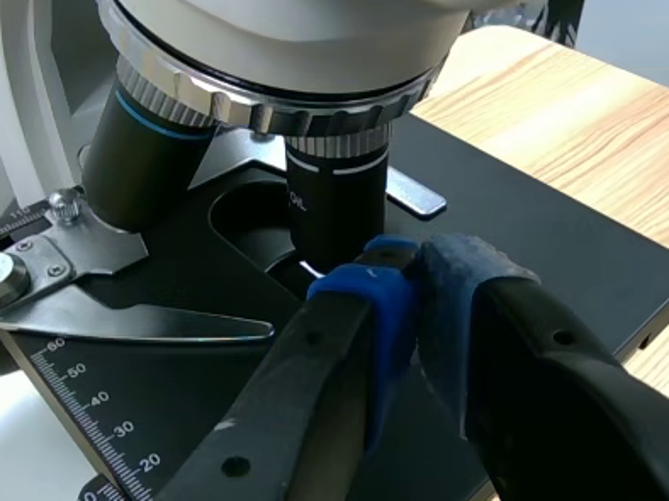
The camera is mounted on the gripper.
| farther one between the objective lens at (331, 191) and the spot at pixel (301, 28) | objective lens at (331, 191) |
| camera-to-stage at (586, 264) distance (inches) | 6.4 |
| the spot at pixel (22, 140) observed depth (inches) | 7.9 |
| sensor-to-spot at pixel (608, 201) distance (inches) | 19.1 |
